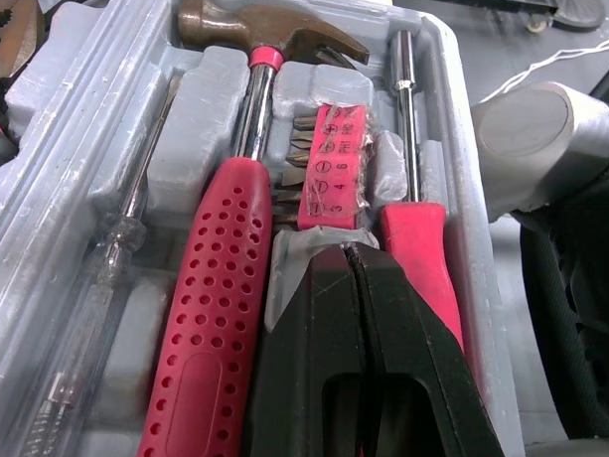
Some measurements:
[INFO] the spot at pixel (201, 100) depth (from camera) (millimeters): 125
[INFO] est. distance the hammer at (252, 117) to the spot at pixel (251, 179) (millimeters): 29
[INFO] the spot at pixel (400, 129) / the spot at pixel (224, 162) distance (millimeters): 65
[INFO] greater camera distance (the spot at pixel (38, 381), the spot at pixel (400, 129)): spot at pixel (400, 129)
